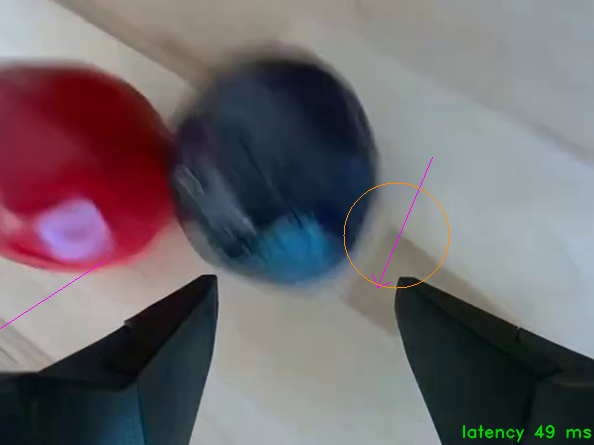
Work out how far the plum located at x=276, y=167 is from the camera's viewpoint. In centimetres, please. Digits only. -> 9.8
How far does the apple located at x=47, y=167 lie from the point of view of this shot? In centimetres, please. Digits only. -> 9.8
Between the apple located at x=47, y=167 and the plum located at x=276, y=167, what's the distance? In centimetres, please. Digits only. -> 5.8
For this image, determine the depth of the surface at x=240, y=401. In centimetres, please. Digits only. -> 14.5
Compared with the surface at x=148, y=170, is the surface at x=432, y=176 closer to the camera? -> No
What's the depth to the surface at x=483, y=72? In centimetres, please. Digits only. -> 13.8
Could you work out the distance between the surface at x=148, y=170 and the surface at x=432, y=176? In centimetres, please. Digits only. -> 9.2
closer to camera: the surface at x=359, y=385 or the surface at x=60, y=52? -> surface at x=359, y=385
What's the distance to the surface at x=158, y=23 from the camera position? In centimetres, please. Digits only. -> 15.7
